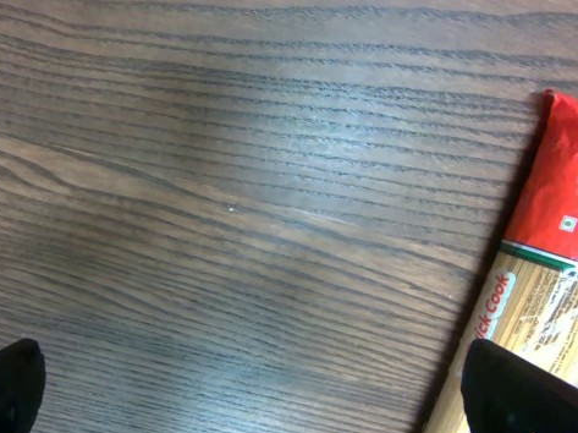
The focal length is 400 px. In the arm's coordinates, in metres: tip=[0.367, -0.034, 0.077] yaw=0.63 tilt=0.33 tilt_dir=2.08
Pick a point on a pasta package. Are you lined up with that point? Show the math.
Pasta package: at (556, 305)
Going straight down, the gripper lands at: (238, 273)
Gap right in the image ≈ 0.133 m
Gap up in the image ≈ -0.008 m
Image right, in the arm's axes = (cos(yaw), sin(yaw)) = (cos(0.63), sin(0.63)) = (0.808, 0.589)
Image up, in the arm's axes = (-sin(yaw), cos(yaw)) = (-0.589, 0.808)
Move = gap right × image right + gap up × image up = 0.133 × (0.808, 0.589) + (-0.008) × (-0.589, 0.808) = (0.112, 0.072) m
Target = tip + move = (0.367, -0.034) + (0.112, 0.072) = (0.479, 0.038) m
Distance to move = √(0.112² + 0.072²) = 0.133 m
Lined up (within 0.02 m)? 0.133 ≥ 0.02, so no
